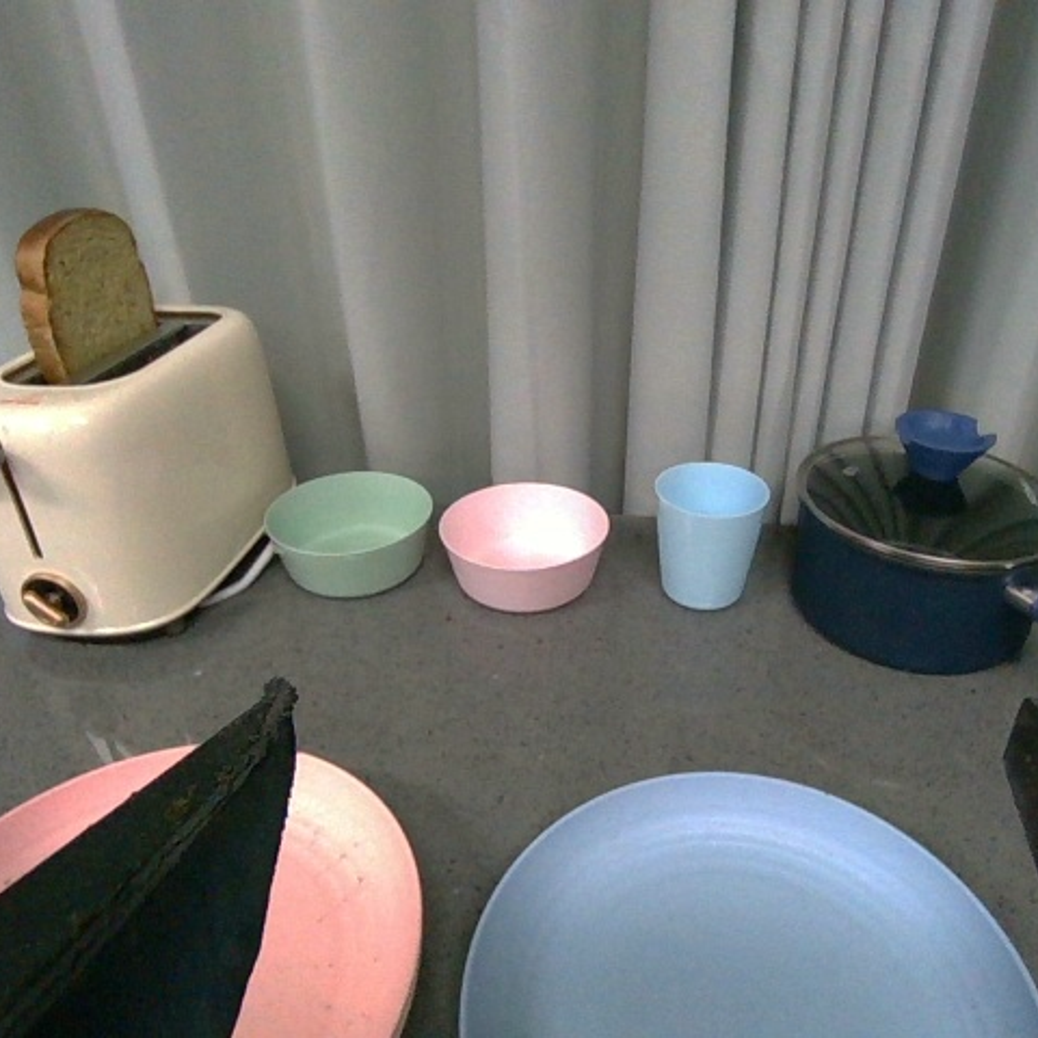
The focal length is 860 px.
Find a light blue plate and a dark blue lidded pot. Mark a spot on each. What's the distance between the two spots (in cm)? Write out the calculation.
Light blue plate: pixel (749, 920), depth ≈ 38.0 cm
Dark blue lidded pot: pixel (928, 554), depth ≈ 48.9 cm
Offset across the image ≈ 20.2 cm
Depth offset = 48.9 − 38.0 = 10.9 cm
Total distance = √(offset across the image² + depth offset²) = √(20.2² + 10.9²) = 23.0 cm
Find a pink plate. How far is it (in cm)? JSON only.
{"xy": [347, 911], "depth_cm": 37.2}
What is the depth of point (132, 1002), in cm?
6.9
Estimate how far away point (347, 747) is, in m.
0.473
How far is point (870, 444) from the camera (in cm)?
60.5
